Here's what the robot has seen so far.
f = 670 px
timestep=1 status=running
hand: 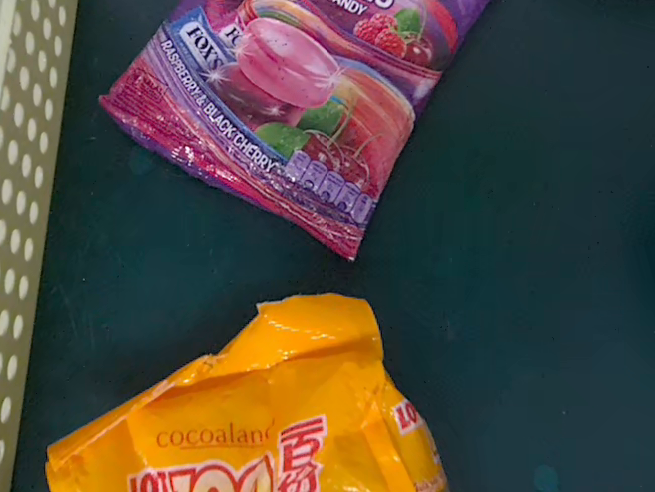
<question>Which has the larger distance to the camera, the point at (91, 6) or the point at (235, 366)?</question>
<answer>the point at (91, 6)</answer>
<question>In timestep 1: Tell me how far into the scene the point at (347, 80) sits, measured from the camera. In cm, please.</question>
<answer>30.5 cm</answer>
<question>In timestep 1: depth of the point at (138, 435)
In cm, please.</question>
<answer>23.6 cm</answer>
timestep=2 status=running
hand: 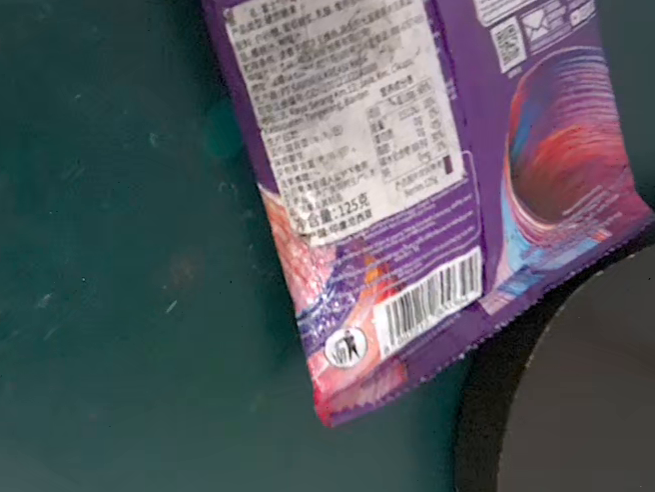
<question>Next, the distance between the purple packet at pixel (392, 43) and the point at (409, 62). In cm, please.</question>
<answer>0.7 cm</answer>
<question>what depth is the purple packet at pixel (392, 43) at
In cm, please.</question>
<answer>17.5 cm</answer>
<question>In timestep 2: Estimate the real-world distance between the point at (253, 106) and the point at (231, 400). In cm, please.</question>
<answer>8.0 cm</answer>
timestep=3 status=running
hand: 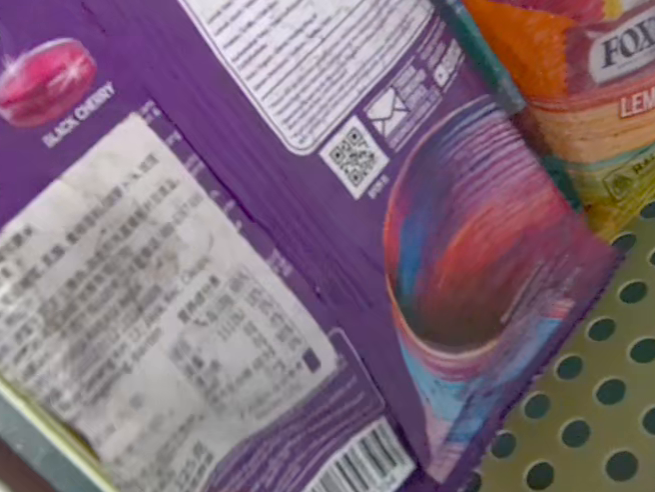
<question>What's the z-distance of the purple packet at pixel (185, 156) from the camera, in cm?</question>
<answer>13.4 cm</answer>
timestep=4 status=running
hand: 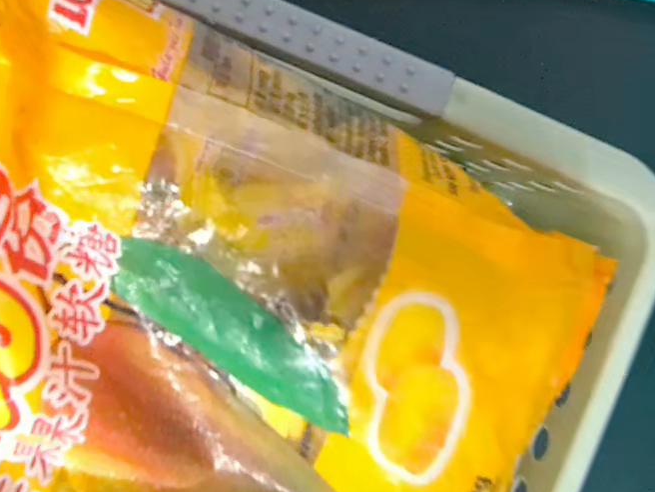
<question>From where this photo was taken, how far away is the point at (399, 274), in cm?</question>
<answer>14.5 cm</answer>
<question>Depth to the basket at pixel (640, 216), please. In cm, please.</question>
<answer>18.4 cm</answer>
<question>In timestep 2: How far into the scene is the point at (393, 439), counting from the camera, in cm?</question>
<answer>23.1 cm</answer>
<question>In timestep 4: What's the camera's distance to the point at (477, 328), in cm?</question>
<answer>15.1 cm</answer>
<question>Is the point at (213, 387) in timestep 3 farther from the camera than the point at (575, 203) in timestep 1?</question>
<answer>no</answer>
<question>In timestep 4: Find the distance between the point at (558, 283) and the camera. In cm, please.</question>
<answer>15.7 cm</answer>
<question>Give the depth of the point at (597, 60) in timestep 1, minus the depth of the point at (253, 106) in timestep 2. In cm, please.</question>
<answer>18.3 cm</answer>
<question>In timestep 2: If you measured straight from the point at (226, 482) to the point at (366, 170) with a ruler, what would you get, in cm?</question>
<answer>9.1 cm</answer>
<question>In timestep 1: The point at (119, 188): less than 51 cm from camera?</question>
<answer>yes</answer>
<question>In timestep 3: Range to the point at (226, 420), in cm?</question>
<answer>14.3 cm</answer>
